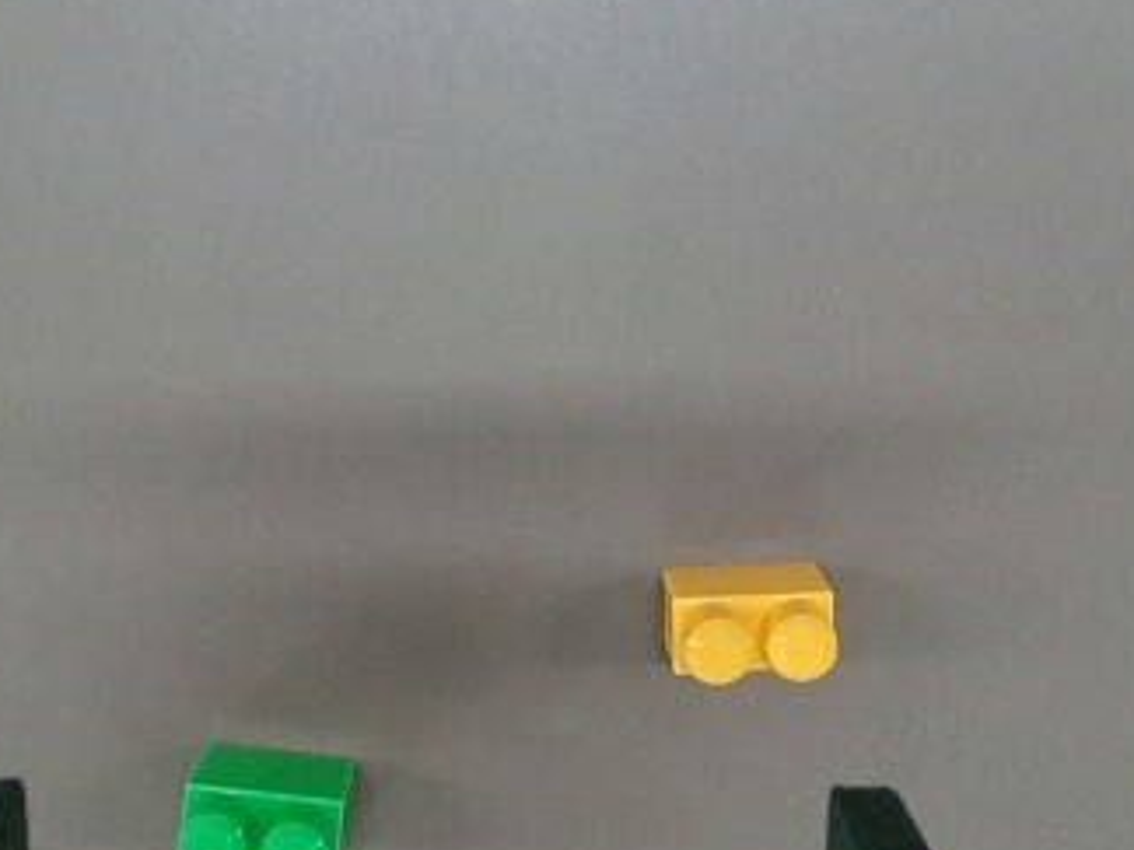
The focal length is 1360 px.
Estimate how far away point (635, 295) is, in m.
0.539
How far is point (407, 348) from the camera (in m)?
0.542
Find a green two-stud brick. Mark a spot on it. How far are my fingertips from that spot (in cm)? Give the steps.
Where the fingertips would meet: pixel (433, 814), depth ~ 16.4 cm
Green two-stud brick: pixel (267, 813), depth ~ 52.7 cm
Ahead = object depth - fingertip depth = 52.7 - 16.4 = 36.3 cm
Right of the fingertips ~ -8.7 cm
Down from the fingertips ~ 13.7 cm
Total distance = sqrt(ahead**2 + right**2 + down**2) = sqrt(36.3**2 + (-8.7)**2 + 13.7**2) = 39.8 cm
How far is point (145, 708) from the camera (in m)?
0.562
